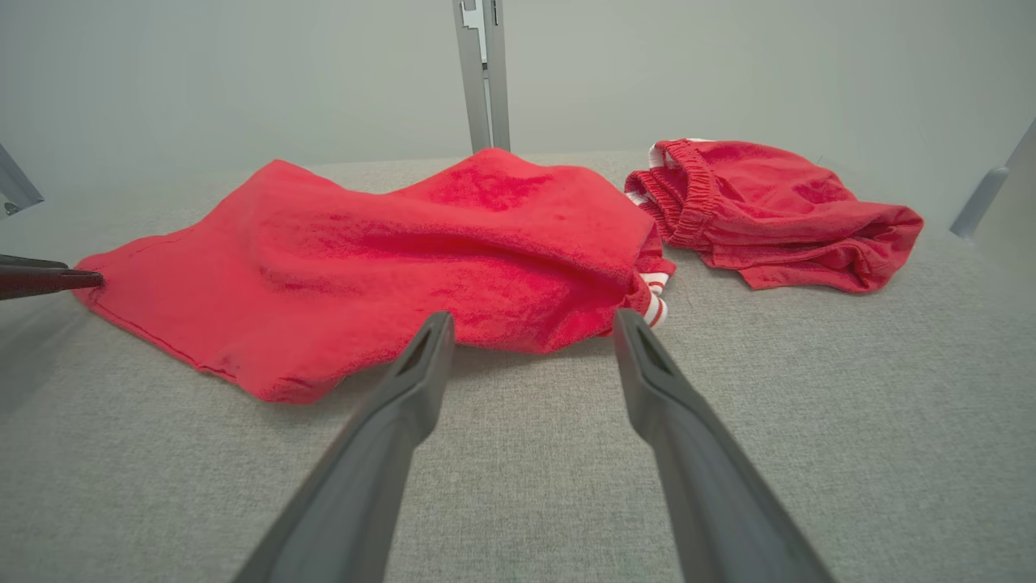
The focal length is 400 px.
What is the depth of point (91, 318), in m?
0.27
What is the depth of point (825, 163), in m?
0.44
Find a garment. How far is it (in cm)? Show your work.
Location: (742, 203)
Edge pixels: (649, 161), (891, 277)
Size in pixels = √((891 − 649)² + (277 − 161)²) = 268 px
True size ≈ 18.3 cm
Depth = focal length × true size ÷ size in pixels = 400 × 18.3 ÷ 268 = 27.3 cm
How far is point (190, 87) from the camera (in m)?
0.70
